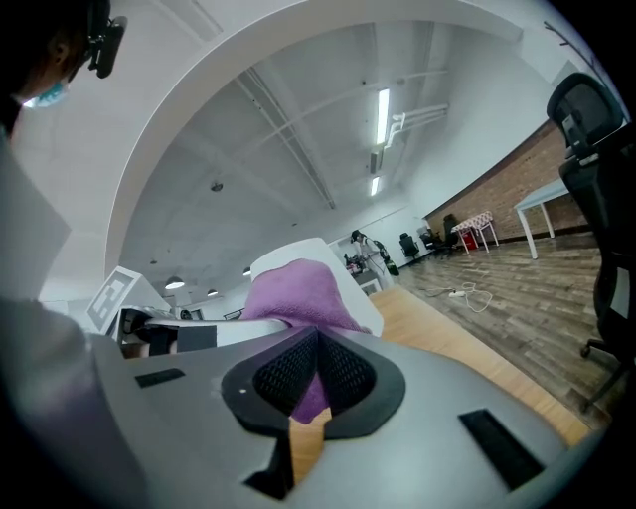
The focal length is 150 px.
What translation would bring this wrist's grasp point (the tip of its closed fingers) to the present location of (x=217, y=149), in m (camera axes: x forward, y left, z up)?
(1.962, 1.771, 1.899)

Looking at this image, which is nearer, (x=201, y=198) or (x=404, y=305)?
(x=404, y=305)

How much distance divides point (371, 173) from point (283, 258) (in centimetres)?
427.8

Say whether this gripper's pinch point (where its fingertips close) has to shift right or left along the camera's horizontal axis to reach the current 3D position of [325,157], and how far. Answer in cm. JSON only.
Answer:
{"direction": "right", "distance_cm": 22.2}

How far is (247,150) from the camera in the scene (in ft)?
7.905

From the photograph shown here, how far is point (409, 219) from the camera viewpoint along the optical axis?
5.457m

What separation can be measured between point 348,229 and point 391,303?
5.625 meters

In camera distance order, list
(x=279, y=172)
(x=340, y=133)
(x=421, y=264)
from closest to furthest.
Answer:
(x=340, y=133) → (x=279, y=172) → (x=421, y=264)

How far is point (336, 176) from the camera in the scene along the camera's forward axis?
14.206 feet

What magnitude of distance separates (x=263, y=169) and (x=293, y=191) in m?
1.384

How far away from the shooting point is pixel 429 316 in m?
0.457

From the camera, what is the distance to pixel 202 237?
4374mm

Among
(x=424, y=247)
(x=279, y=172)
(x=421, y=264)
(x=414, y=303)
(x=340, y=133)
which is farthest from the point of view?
(x=424, y=247)

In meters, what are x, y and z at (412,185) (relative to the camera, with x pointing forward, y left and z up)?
(4.625, -3.483, 2.449)

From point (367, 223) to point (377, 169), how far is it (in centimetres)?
280.6

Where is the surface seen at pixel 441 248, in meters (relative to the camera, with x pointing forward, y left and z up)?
(4.218, -4.231, 0.165)

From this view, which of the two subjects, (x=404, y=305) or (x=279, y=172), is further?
(x=279, y=172)

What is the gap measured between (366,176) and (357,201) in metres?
1.383

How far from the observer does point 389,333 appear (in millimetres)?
507

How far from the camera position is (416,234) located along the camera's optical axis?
535.9 cm

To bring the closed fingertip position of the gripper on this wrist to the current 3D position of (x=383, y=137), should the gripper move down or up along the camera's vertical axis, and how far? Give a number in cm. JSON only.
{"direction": "up", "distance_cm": 225.2}

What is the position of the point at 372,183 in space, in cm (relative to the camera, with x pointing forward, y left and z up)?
(422.3, -170.4, 214.1)

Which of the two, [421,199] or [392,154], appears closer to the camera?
[392,154]

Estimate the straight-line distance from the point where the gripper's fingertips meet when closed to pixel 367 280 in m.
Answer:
2.156

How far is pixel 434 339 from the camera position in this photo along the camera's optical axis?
1.096ft

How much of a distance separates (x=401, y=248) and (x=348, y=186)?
321.3cm

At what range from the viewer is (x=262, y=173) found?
3.154 meters
